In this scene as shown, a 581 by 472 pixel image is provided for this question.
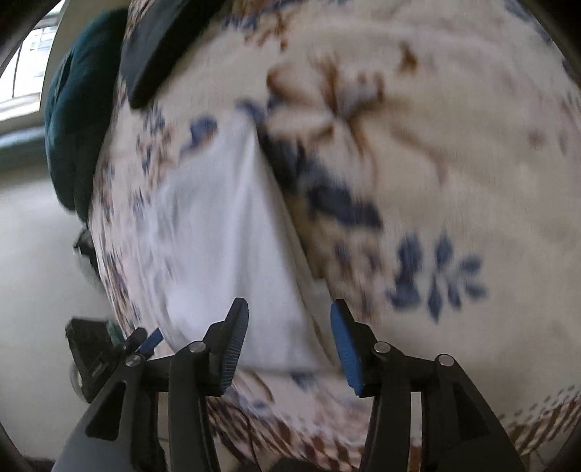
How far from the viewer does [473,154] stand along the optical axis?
0.289ft

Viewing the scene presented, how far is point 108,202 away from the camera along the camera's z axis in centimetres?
43.1

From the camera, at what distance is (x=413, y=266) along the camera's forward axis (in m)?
0.123

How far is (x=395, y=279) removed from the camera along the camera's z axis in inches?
5.16

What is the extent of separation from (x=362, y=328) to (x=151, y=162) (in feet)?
1.106

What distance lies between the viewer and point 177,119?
229mm

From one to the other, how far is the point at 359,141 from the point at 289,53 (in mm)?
104

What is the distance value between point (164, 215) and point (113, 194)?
0.343 m

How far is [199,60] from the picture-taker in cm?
19.5

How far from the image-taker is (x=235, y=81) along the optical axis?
0.568 feet

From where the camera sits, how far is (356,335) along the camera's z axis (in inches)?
3.30

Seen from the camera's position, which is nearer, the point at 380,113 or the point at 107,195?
the point at 380,113

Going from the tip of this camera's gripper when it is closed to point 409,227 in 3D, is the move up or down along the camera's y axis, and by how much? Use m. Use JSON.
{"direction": "up", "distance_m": 0.047}

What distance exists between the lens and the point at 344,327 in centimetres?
9.2

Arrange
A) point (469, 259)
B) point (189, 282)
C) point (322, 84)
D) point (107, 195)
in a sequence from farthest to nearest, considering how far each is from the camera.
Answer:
point (107, 195) > point (189, 282) > point (322, 84) > point (469, 259)

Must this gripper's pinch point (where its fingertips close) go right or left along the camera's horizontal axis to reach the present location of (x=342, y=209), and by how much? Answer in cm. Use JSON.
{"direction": "right", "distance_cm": 3.3}

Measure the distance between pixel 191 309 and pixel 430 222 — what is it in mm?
218

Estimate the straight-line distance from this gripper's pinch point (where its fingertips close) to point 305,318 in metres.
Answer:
0.019

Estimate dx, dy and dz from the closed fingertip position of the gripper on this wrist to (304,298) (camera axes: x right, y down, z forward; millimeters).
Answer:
(8, -1, 17)

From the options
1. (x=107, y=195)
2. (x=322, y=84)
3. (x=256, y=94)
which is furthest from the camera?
(x=107, y=195)

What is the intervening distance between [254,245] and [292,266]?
29mm

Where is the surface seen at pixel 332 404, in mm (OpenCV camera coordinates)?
(40, 152, 173)

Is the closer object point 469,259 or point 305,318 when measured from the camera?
point 469,259

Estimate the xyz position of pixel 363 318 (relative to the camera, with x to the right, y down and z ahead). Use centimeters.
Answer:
(5.2, 5.3, 14.8)

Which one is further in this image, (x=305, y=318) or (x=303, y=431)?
(x=303, y=431)

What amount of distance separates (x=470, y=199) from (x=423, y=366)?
0.094 meters

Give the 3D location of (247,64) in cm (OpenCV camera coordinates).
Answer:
(-4.0, -17.1, 16.1)
